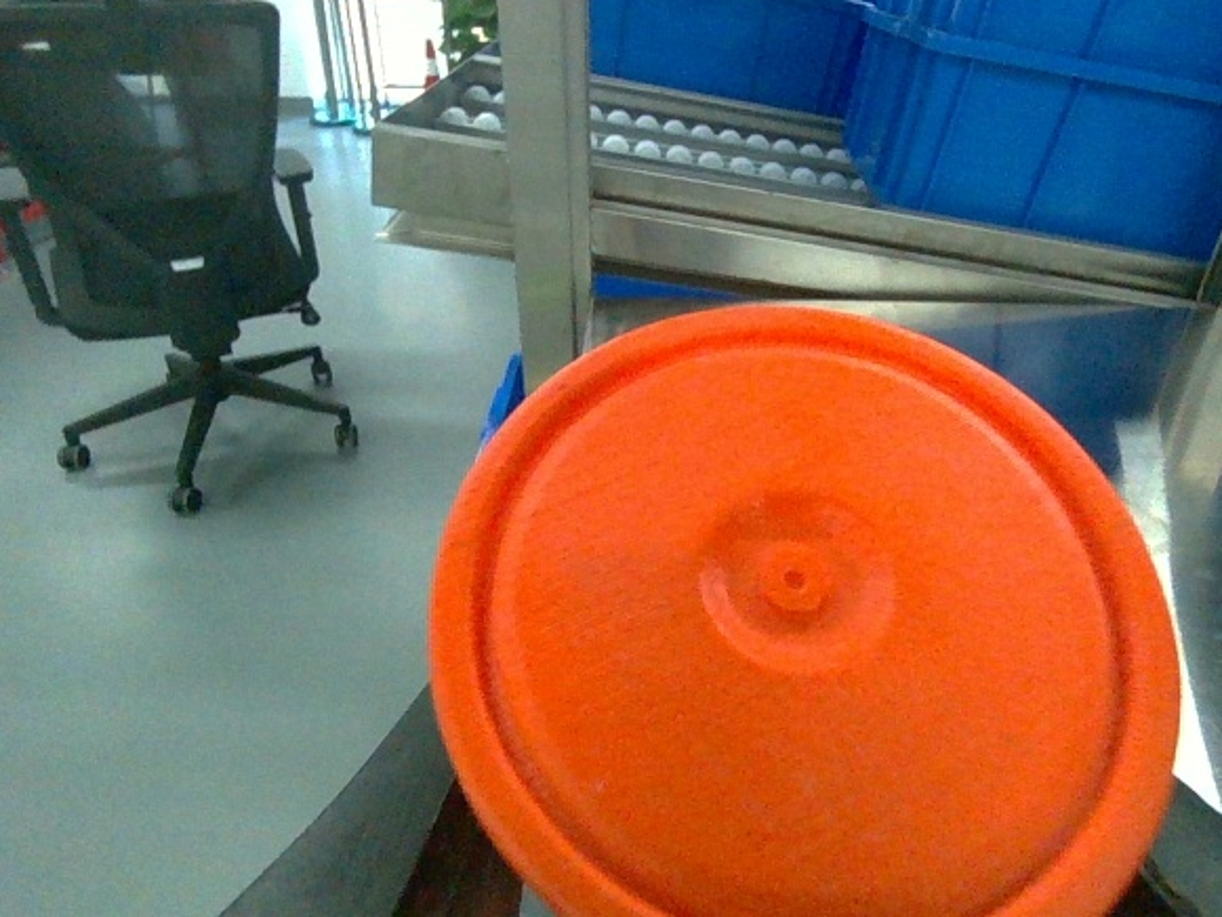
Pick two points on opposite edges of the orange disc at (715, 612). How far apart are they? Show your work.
Real size: about 5.5 cm
Opposite edges: (432, 612), (1166, 612)
Size in pixels = 1166 - 432 = 734 px
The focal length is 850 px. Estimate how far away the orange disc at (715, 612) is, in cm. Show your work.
Distance from the camera = focal length * real size / size in pixels = 850 * 5.5 / 734 = 6.4 cm
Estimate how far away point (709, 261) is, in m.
0.752
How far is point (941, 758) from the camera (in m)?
0.062
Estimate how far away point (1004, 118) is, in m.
0.770
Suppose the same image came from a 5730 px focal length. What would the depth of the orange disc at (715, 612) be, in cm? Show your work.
Distance from the camera = focal length * real size / size in pixels = 5730 * 5.5 / 734 = 42.9 cm
